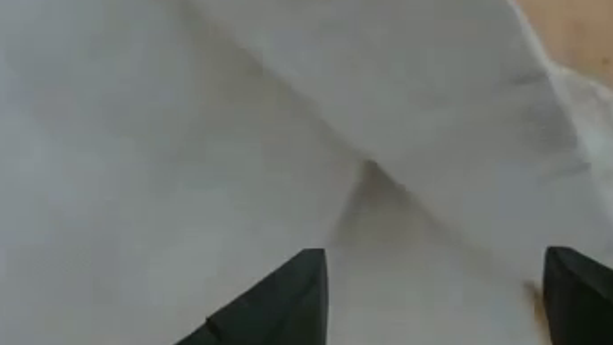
What's the approach-axis offset to the cloth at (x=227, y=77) from the fingertips (millimetres)? Answer: 195
Find the left/right offset of the cloth relative to the tips of the gripper. [millimetres] Answer: left by 88
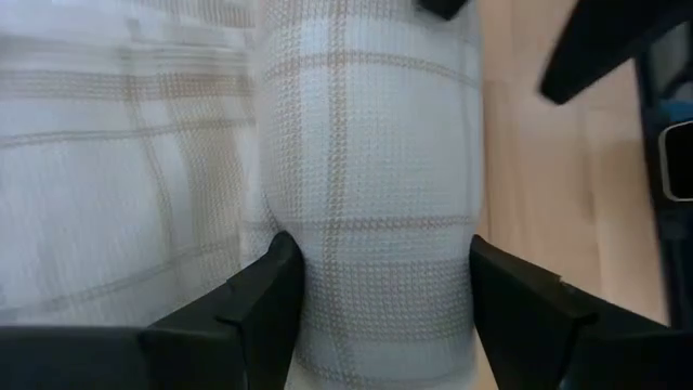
What's the approach-axis offset to the cloth at (x=210, y=129) from the fingertips (millimetres)? Answer: 17
Find the left/right offset of the cloth at (x=210, y=129) relative to the tips of the gripper. [millimetres] Answer: left by 55
